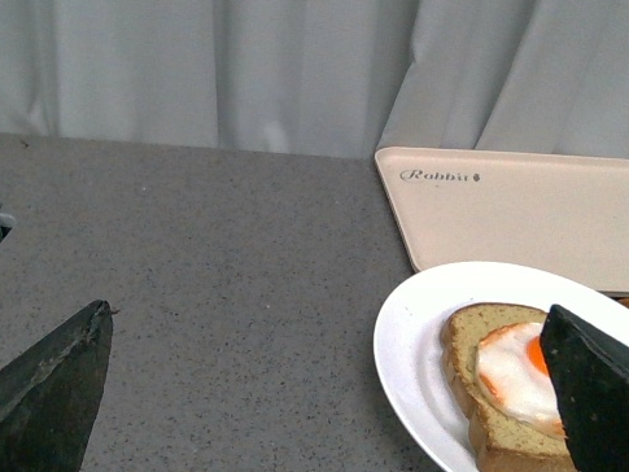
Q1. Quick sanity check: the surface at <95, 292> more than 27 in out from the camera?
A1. No.

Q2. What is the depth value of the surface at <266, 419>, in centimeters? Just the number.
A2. 34.0

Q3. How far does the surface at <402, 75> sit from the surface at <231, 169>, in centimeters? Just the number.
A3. 23.5

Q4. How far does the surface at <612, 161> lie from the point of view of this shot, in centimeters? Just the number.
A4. 71.5

